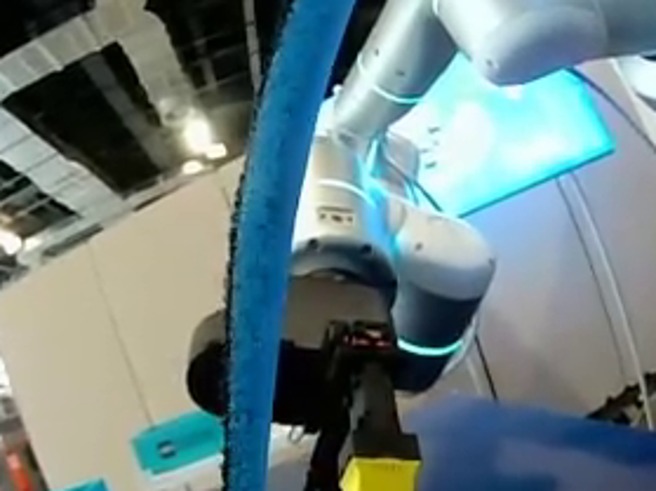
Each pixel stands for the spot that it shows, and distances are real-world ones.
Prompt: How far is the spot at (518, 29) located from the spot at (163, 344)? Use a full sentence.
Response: A straight line from the spot at (518, 29) to the spot at (163, 344) would be 2.22 m long.

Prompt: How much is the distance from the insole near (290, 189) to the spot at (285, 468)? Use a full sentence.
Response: The distance of the insole near (290, 189) from the spot at (285, 468) is about 0.91 m.

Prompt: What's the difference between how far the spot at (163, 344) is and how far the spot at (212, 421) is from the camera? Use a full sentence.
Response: The spot at (163, 344) sits deeper in the scene than the spot at (212, 421), by 0.62 m.

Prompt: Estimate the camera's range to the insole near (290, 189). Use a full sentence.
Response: The z-distance from the camera to the insole near (290, 189) is 0.07 m.

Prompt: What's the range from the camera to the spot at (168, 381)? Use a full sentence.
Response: The estimated depth of the spot at (168, 381) from the camera is 2.25 m.

